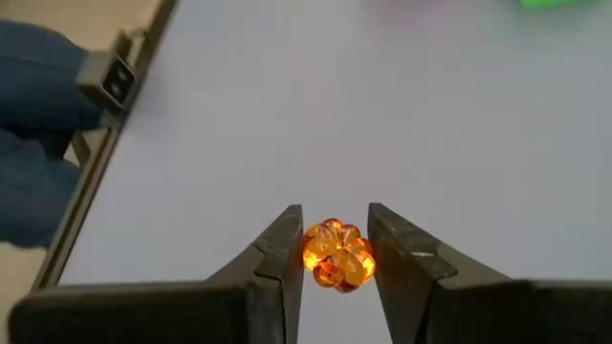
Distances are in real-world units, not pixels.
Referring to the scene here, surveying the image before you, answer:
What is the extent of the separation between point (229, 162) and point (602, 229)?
382 mm

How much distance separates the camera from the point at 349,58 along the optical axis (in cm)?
38.1

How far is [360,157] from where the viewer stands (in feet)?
1.094

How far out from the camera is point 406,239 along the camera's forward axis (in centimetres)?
7.7

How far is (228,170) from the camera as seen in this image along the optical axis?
1.075 ft

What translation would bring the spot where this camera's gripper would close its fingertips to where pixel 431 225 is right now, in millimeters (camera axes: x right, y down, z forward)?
(116, 37, 198)

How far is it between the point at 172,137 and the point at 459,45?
36.4 centimetres

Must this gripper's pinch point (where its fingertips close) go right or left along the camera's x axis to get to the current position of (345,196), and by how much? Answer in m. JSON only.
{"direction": "right", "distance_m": 0.032}

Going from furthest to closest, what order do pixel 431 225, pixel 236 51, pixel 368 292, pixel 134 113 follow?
1. pixel 236 51
2. pixel 134 113
3. pixel 431 225
4. pixel 368 292

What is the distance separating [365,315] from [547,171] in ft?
0.809

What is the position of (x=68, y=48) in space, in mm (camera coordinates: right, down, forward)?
(-332, -172, 433)

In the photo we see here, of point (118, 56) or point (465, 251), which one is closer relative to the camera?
point (465, 251)

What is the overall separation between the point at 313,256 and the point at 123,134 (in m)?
0.326

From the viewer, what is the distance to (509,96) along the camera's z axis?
361mm

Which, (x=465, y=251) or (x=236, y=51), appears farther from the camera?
(x=236, y=51)

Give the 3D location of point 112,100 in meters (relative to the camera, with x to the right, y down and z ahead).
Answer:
(-0.199, -0.072, 0.320)

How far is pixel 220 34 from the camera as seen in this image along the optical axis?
1.297 feet

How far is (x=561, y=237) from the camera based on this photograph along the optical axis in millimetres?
303

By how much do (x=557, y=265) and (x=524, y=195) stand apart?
0.071 metres

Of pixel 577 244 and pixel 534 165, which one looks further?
pixel 534 165

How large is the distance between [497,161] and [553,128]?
8.2 cm

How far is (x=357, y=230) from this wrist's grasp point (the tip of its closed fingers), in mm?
9

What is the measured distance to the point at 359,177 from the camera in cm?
32.5

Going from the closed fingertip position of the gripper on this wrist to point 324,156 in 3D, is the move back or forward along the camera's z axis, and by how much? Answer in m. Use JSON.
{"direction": "forward", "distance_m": 0.225}

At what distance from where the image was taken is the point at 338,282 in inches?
3.78

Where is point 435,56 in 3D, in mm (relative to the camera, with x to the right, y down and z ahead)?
(163, -140, 382)

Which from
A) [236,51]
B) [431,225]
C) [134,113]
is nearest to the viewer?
[431,225]
